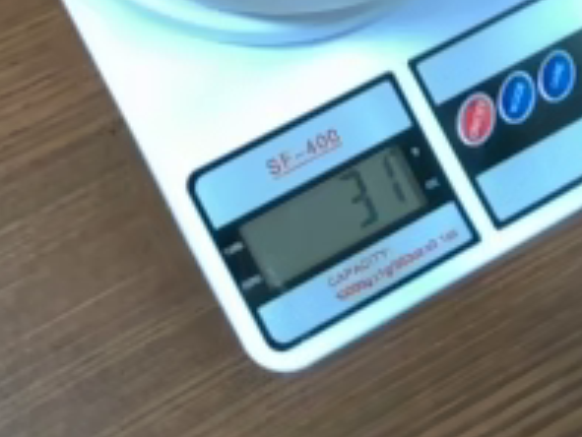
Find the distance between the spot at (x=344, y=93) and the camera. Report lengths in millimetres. about 274 mm
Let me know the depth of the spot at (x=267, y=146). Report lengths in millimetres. about 270 mm
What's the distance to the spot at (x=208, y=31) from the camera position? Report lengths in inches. about 10.5 in
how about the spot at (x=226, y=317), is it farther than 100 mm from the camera yes
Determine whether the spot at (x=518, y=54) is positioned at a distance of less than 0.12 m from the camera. no
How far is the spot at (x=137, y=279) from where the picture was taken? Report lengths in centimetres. about 28.4 cm
